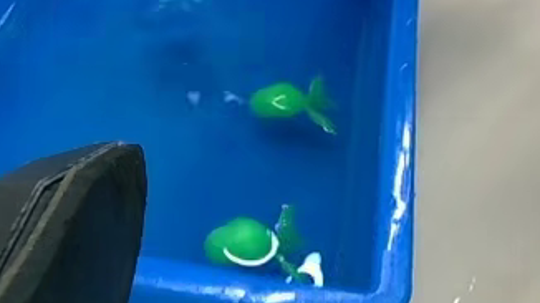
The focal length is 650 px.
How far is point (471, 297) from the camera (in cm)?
24.0
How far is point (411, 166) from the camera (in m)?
0.186
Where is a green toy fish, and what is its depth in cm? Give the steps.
Location: (279, 101)
Edges: (250, 105), (333, 105)
Size in the image = 333 - 250 = 83 px
Real size ≈ 3.5 cm
Distance = focal length * real size / size in the image = 650 * 3.5 / 83 = 27.4 cm
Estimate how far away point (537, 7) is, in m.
0.380
